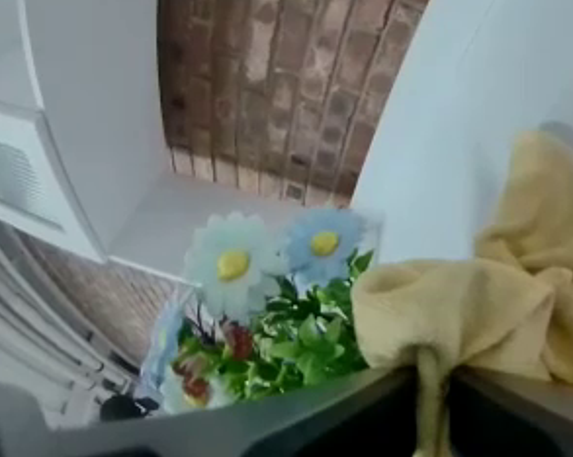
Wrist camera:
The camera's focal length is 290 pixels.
**Is pixel column 550, row 12 or pixel column 396, row 215 the nearer one?**
pixel column 550, row 12

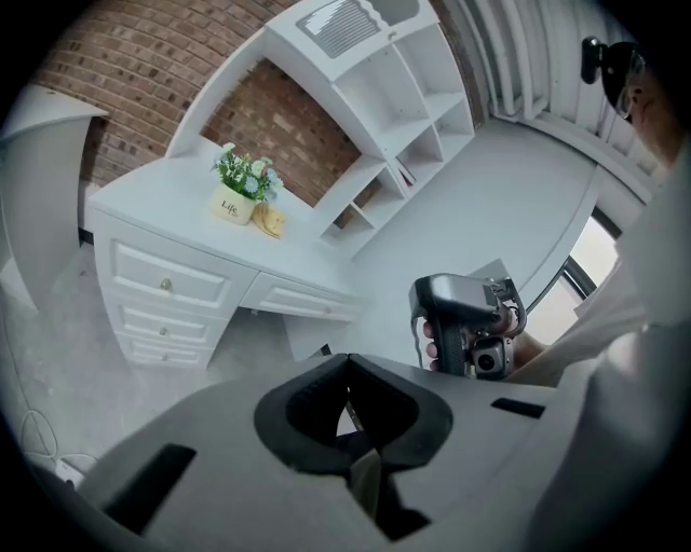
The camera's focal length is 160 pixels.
**Is pixel column 391, row 247 or pixel column 284, row 383 the nearer one?**
pixel column 284, row 383

